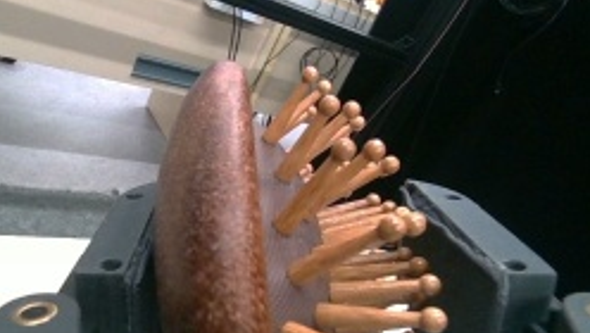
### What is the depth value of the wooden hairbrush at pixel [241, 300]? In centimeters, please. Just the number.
6.8

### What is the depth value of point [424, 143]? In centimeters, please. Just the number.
149.0

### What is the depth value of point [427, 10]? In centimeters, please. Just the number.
132.8

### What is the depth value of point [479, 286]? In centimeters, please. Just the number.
8.6

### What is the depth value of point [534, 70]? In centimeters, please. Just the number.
134.2

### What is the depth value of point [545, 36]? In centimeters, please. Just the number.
133.3

